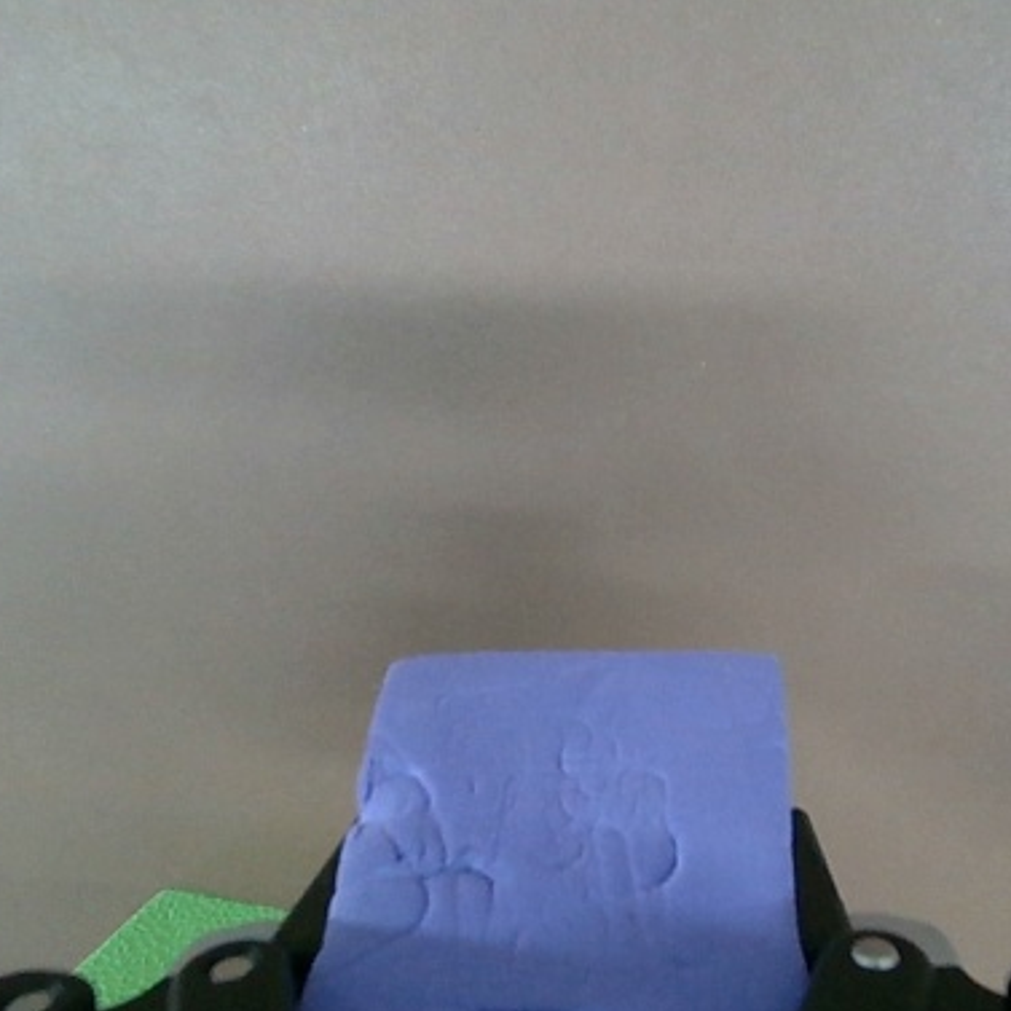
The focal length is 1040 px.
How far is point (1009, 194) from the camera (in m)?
0.260
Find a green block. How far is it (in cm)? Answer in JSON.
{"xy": [178, 918], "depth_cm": 34.6}
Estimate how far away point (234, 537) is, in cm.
32.5
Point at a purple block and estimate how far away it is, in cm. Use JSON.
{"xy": [567, 878], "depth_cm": 11.8}
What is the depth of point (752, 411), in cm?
28.5
